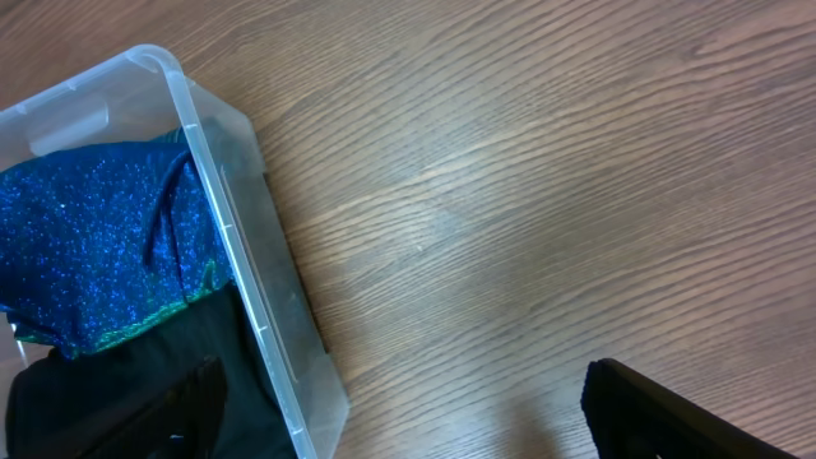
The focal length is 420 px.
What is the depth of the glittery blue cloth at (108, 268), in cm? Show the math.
Actual size ≈ 16.9 cm
Edge pixels: (67, 151), (132, 336)
Size in the image = sqrt((132 - 67)^2 + (336 - 151)^2) = 196 px
Depth = focal length * actual size / size in the image = 420 * 16.9 / 196 = 36.2 cm
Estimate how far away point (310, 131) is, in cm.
43.3
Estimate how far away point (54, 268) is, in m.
0.343
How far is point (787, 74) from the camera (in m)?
0.360
